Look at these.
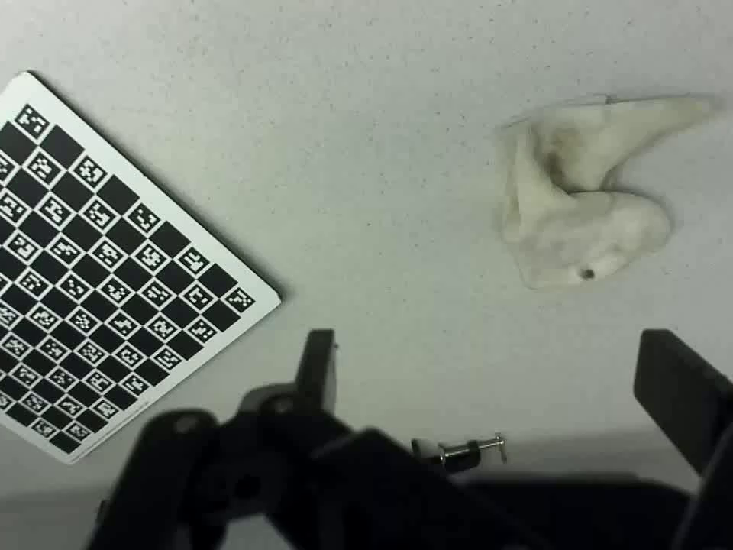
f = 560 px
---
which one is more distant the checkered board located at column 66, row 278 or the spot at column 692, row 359 That would be the checkered board located at column 66, row 278.
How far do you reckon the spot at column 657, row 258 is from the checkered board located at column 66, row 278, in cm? Just about 60.7cm.
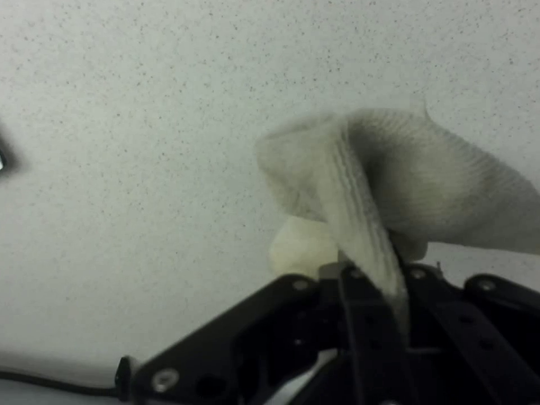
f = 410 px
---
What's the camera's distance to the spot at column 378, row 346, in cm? The camera is 8.7cm from the spot at column 378, row 346.
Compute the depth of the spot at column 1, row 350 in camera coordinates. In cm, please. 54.7cm or so.
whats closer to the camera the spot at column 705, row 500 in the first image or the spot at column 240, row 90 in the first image The spot at column 705, row 500 in the first image is in front.
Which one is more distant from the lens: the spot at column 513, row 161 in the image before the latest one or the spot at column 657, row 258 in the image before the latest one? Probably the spot at column 657, row 258 in the image before the latest one.
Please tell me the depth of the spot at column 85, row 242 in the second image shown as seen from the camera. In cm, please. About 45.8cm.
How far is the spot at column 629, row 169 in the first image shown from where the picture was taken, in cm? The camera is 50.9cm from the spot at column 629, row 169 in the first image shown.
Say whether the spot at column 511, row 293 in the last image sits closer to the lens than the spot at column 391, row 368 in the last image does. no
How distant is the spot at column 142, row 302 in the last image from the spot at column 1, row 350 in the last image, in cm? Approximately 21.9cm.
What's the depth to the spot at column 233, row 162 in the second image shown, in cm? 39.9cm from the camera.
